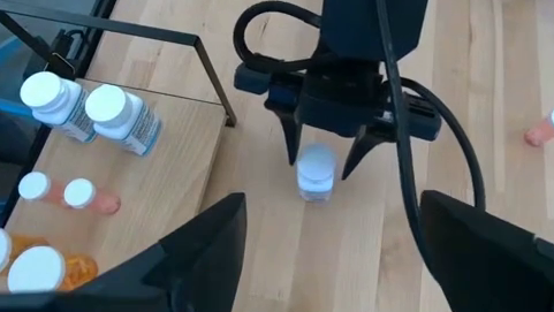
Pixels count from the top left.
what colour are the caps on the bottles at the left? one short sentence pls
The caps are white.

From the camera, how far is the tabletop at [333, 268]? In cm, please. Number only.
42.2

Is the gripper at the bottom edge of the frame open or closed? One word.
Open

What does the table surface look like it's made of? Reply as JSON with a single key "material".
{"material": "wood"}

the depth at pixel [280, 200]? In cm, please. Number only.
45.2

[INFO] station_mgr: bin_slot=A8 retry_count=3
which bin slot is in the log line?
Slot A8

